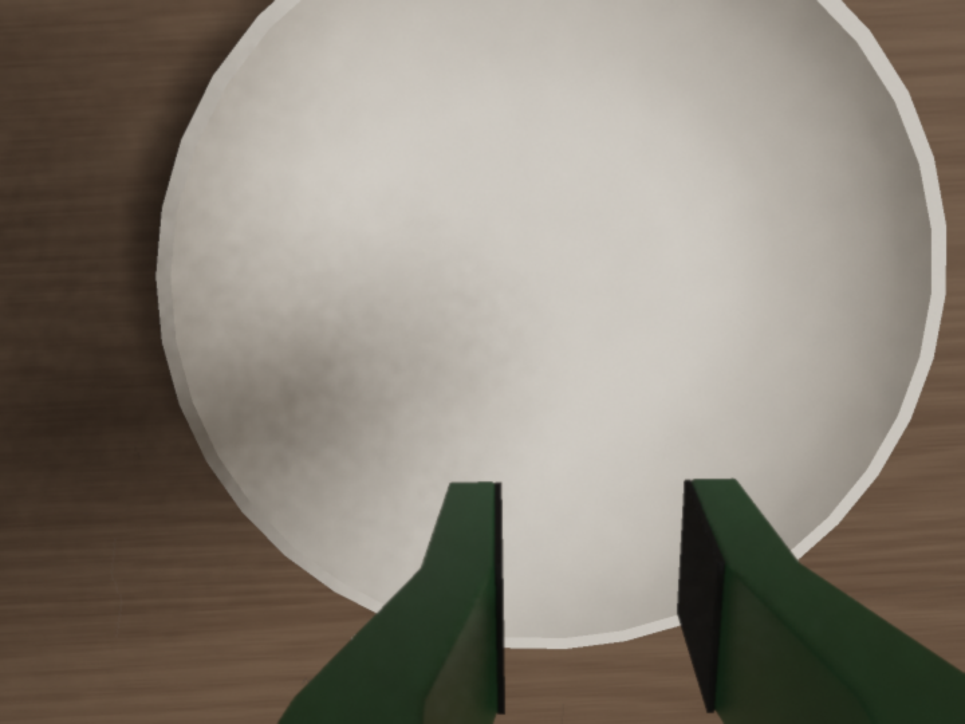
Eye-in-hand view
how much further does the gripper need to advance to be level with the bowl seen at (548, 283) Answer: 5.0 inches.
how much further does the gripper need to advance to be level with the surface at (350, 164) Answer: 4.8 inches.
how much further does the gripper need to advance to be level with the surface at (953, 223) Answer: 5.3 inches.
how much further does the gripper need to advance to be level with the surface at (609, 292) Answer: 5.0 inches.
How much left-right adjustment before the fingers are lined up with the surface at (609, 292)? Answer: Right 0.6 inches.
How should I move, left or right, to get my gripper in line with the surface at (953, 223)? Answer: Right.
